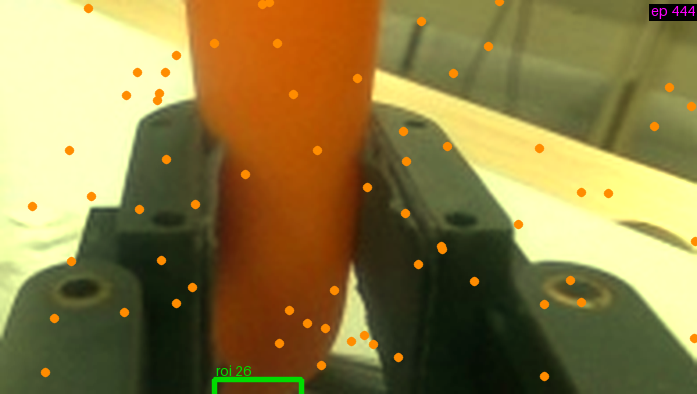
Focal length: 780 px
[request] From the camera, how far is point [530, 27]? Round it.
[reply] Around 150 centimeters.
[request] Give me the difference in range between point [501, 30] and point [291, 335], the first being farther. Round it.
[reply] Around 142 centimeters.
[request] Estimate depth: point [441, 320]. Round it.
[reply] Around 8 centimeters.
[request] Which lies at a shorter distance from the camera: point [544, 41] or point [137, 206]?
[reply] Point [137, 206].
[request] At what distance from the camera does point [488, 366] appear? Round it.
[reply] Around 8 centimeters.
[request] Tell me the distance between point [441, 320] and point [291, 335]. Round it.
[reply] Around 3 centimeters.
